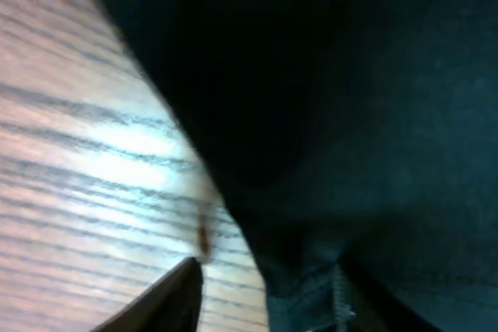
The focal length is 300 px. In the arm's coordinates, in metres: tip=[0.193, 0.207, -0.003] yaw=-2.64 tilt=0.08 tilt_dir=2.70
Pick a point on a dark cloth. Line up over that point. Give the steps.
Dark cloth: pixel (369, 111)
Going straight down, the gripper lands at: (266, 264)
Offset right in the picture ≈ 0.025 m
Offset up in the picture ≈ 0.052 m
Picture right, in the arm's axes = (cos(yaw), sin(yaw)) = (cos(-2.64), sin(-2.64)) = (-0.877, -0.481)
Picture up, in the arm's axes = (-sin(yaw), cos(yaw)) = (0.481, -0.877)
Move = offset right · picture right + offset up · picture up = 0.025 · (-0.877, -0.481) + 0.052 · (0.481, -0.877) = (0.003, -0.058) m
Target = tip + move = (0.193, 0.207) + (0.003, -0.058) = (0.196, 0.149) m
Length of the move = √(0.003² + (-0.058)²) = 0.058 m
Lined up already (within 0.02 m)? 0.058 ≥ 0.02, so no
